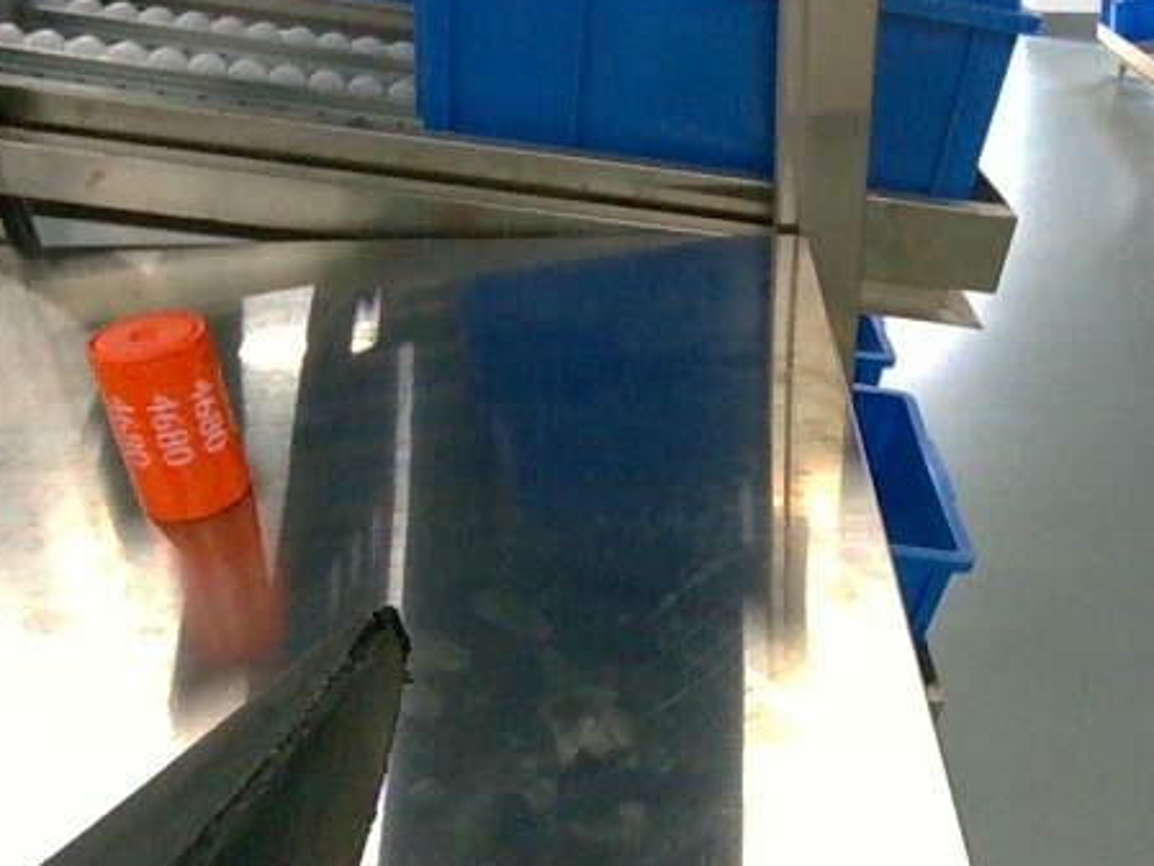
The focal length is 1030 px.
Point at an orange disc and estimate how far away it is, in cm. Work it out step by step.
Pixel: (155, 368)
Opposite edges: (139, 316), (204, 514)
Size in the image = √((204 - 139)² + (514 - 316)²) = 208 px
True size ≈ 9.2 cm
Distance = focal length × true size / size in the image = 1030 × 9.2 / 208 = 45.6 cm
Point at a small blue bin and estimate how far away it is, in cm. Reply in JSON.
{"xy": [926, 535], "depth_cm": 117.5}
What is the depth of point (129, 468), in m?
0.454
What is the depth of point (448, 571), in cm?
43.5
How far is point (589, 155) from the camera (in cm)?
80.3
